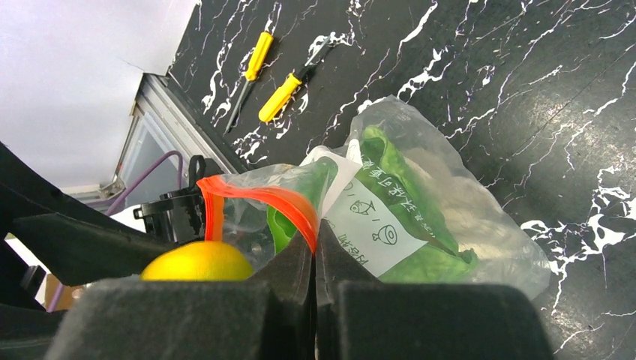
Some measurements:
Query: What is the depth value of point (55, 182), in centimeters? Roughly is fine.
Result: around 64 centimeters
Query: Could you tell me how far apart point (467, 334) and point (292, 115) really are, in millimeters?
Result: around 432 millimeters
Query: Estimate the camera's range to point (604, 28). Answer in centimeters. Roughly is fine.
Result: around 27 centimeters
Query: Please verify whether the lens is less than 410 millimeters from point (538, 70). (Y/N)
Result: Y
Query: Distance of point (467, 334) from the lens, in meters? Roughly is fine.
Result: around 0.03 meters
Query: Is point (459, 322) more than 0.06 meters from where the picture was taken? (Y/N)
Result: N
